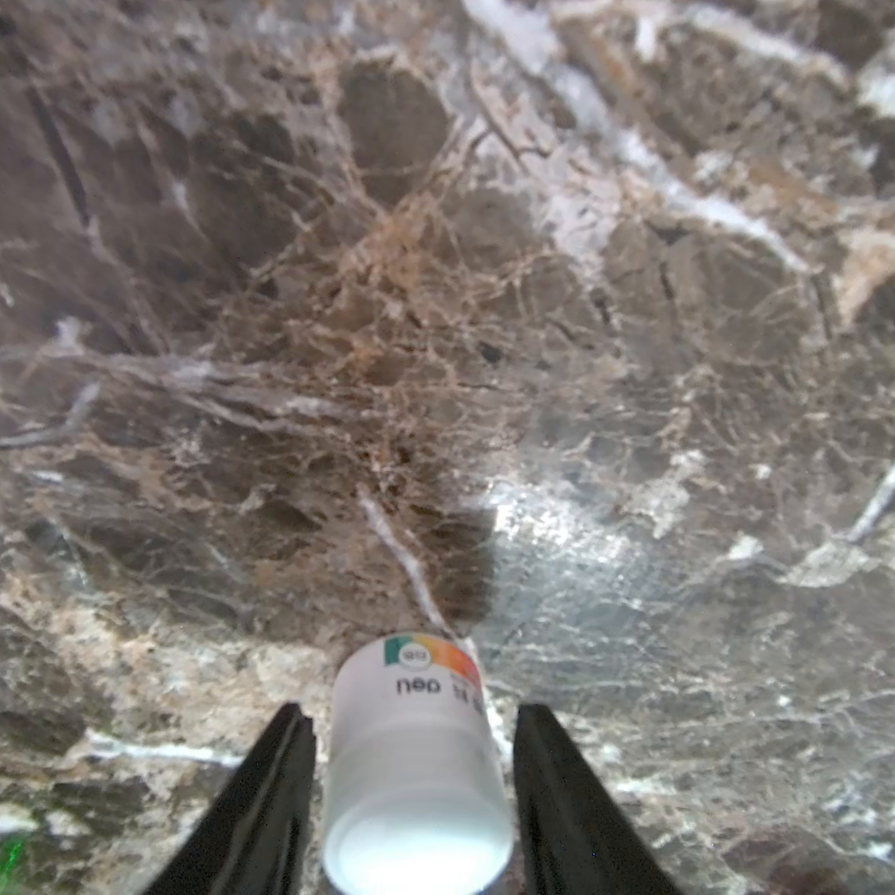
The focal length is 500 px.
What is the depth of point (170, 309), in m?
0.081
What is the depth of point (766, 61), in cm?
7.4
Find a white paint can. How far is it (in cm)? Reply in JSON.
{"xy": [418, 809], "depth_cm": 8.3}
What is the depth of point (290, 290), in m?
0.081
